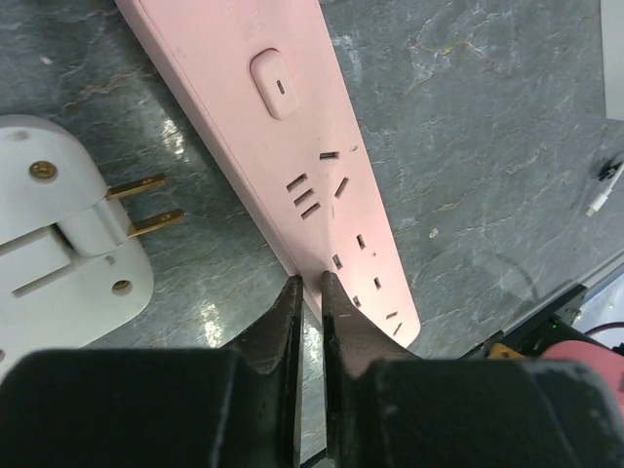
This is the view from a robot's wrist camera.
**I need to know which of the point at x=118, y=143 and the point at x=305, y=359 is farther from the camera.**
the point at x=305, y=359

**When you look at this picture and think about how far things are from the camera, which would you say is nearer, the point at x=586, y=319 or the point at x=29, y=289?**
the point at x=29, y=289

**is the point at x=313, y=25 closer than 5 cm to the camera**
no

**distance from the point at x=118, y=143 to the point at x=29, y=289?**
4.7 cm

